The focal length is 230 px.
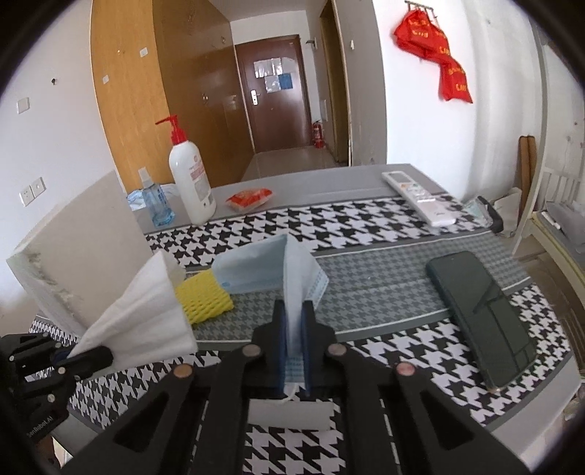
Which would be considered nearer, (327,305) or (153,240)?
(327,305)

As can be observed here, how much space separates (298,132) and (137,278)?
12.468 feet

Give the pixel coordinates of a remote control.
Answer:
(421, 197)

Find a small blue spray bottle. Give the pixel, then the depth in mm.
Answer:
(155, 201), 369 mm

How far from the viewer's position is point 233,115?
2.432m

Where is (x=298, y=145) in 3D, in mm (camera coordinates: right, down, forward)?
(89, -1759, 3524)

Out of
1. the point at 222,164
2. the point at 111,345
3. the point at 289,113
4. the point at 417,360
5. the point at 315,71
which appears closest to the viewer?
the point at 111,345

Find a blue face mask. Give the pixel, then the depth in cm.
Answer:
(272, 267), 16.1 cm

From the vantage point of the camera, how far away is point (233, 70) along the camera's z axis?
2409 mm

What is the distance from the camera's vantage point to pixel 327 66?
1927mm

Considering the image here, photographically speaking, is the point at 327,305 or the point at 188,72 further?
the point at 188,72

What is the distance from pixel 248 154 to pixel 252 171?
1.665 feet

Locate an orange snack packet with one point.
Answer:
(248,199)

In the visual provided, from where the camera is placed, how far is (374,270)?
0.768 feet

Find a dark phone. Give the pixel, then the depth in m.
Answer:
(479, 314), 0.150 m

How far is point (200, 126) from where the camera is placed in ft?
4.917

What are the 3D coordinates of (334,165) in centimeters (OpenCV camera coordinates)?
(51.6, -104.1, 263.0)

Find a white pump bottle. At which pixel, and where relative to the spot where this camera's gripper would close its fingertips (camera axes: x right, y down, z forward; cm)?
(189, 183), offset (-16.8, -14.3, 19.5)

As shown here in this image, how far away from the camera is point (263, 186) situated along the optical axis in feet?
1.500

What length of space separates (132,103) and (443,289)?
1711 mm

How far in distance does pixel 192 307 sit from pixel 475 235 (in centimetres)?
38.4

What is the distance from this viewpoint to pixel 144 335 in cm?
12.3

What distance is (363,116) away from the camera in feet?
4.484
